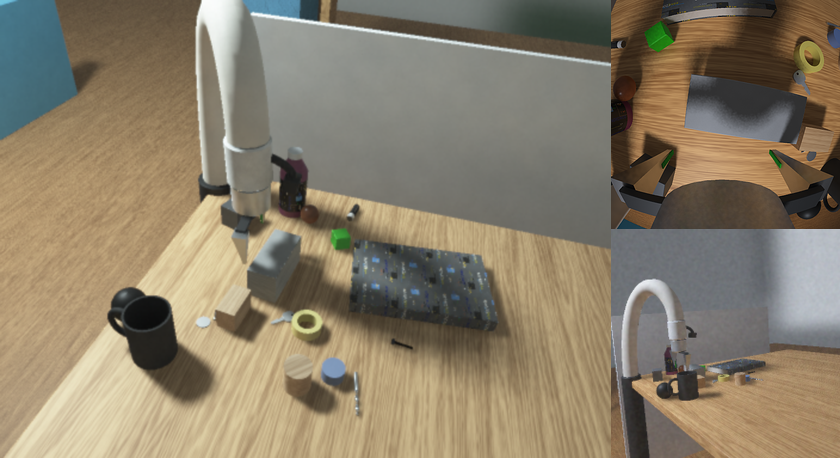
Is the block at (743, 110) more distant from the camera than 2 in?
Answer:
Yes
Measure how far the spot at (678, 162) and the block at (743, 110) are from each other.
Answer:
Around 5.7 in
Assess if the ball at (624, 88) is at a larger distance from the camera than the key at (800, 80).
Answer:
No
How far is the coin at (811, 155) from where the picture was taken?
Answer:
Around 7.5 in
